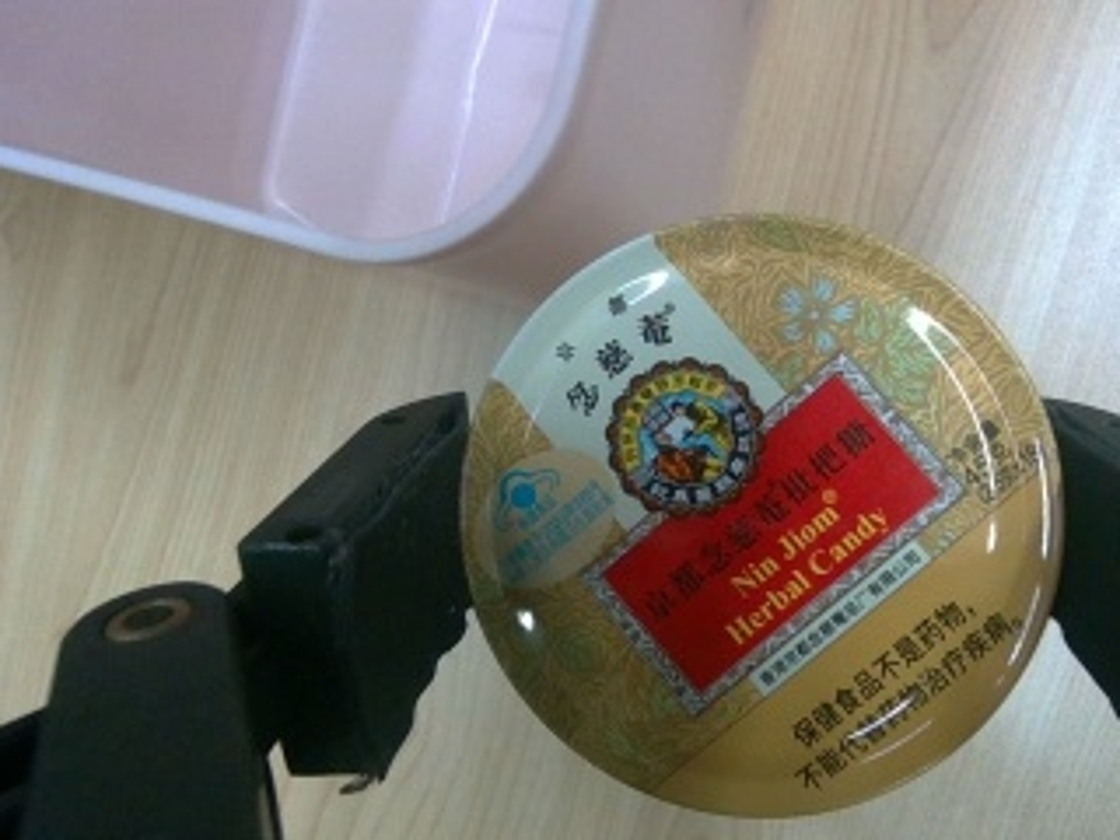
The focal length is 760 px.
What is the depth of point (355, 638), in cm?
6.8
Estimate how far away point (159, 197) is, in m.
0.10
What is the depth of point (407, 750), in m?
0.24
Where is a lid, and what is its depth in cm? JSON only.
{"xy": [764, 509], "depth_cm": 8.3}
